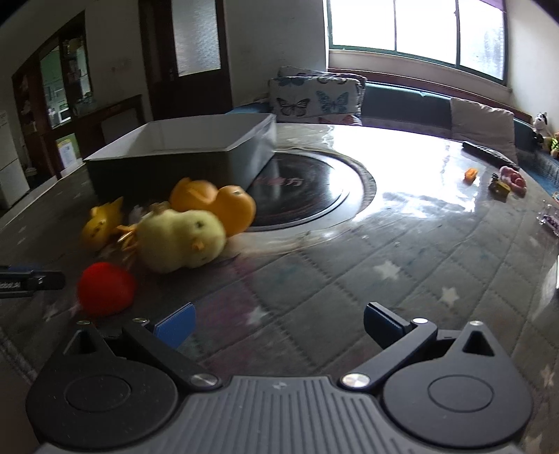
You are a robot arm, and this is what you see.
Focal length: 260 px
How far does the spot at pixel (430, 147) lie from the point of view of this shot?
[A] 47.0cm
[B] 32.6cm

[A]

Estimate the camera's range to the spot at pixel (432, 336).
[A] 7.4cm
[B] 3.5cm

[A]

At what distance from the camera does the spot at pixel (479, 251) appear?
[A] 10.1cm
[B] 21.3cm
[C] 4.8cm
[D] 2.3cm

[B]

